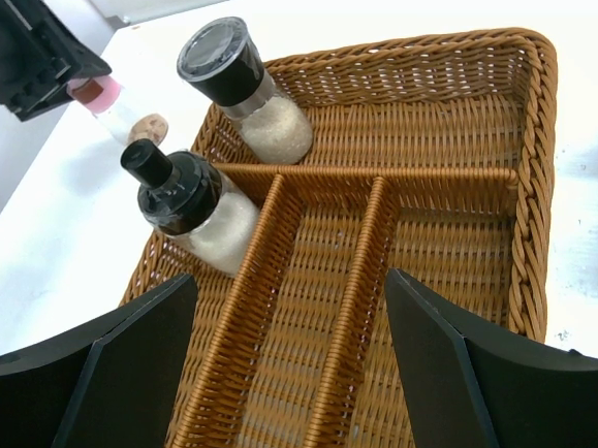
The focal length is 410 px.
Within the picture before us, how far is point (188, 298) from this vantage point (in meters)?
0.139

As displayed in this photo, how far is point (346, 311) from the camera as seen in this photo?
245 mm

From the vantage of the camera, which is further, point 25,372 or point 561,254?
point 561,254

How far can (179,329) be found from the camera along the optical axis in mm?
128

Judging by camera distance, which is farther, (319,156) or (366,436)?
(319,156)

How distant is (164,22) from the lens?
68.2cm

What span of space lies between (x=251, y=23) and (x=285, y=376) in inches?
18.77

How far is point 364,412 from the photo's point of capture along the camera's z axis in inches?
10.30

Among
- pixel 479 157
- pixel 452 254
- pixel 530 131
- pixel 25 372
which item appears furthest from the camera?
pixel 479 157

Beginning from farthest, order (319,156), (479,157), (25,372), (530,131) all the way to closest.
(319,156), (479,157), (530,131), (25,372)

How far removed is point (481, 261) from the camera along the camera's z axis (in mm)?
278

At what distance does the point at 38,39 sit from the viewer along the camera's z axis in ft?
1.193

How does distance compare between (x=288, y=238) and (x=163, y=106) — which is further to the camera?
(x=163, y=106)

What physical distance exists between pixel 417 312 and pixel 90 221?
49.3 cm

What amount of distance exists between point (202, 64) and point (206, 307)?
0.654 feet

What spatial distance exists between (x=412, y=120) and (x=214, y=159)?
186 millimetres

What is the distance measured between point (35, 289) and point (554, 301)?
53.3 cm

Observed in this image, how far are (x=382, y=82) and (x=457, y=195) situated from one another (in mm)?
141

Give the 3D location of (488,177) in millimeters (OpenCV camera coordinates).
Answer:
(116, -29, 248)

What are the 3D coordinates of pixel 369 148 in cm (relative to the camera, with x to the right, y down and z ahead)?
(6.3, -6.8, 36.3)

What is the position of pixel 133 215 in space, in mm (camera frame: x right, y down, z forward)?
(-192, -10, 474)

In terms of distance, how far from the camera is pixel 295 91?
403 millimetres

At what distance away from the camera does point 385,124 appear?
0.367m
